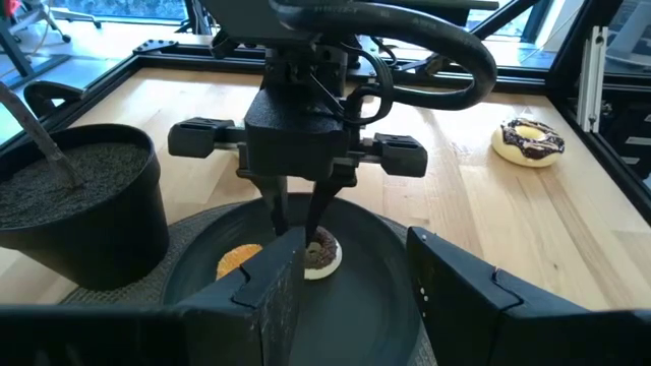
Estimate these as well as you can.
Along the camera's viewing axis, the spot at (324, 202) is 10 inches out.
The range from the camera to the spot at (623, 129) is 23 inches.
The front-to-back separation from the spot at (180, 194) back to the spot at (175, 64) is 9 inches.
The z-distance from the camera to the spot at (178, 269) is 10 inches.
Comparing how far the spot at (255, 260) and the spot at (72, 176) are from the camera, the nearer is the spot at (255, 260).
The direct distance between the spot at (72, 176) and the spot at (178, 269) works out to 4 inches.
